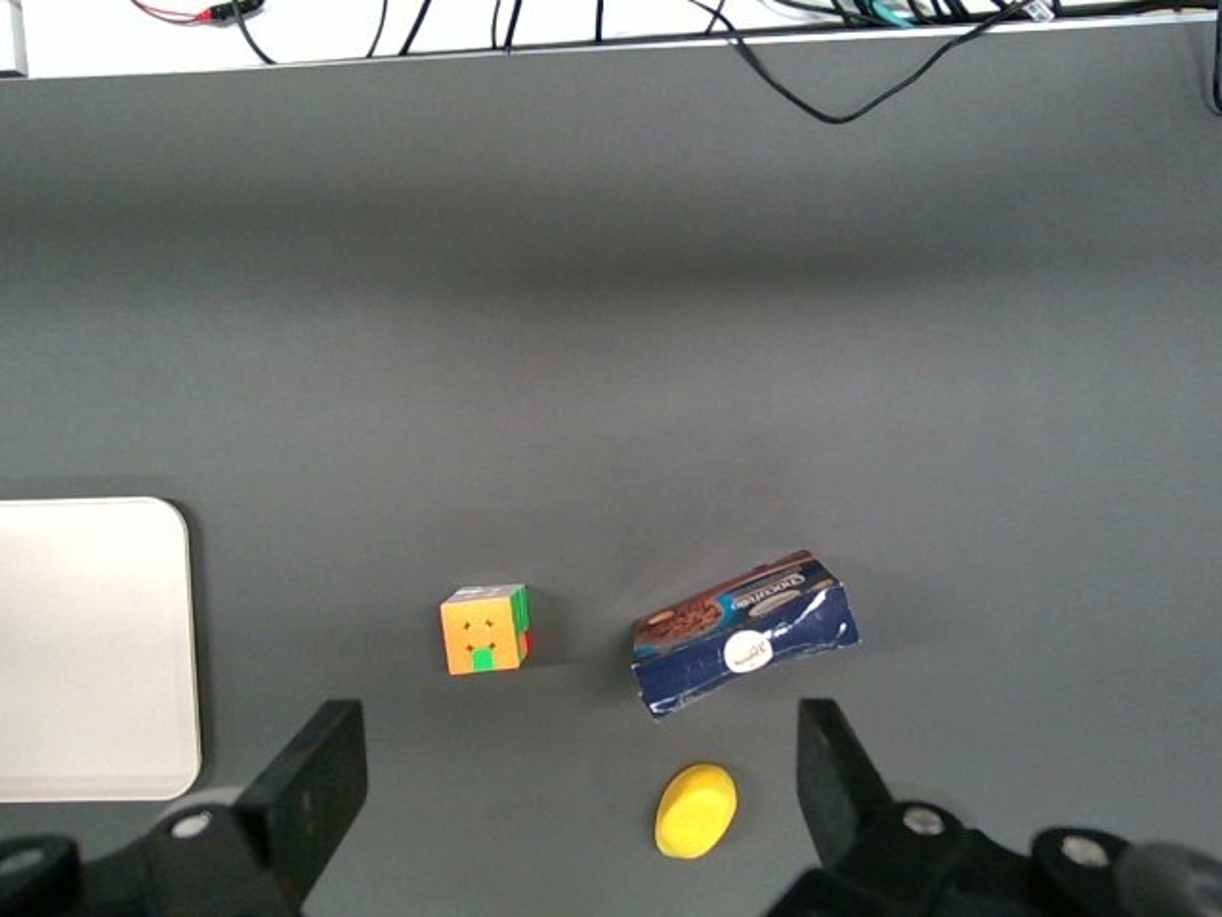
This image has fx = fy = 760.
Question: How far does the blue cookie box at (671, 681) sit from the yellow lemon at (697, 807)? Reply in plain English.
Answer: That's roughly 6.0 in.

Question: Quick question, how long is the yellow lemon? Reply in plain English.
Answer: It's 3.1 in long.

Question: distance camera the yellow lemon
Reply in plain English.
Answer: The yellow lemon sits about 23.9 in away.

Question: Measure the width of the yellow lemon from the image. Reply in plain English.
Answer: Approximately 2.2 in.

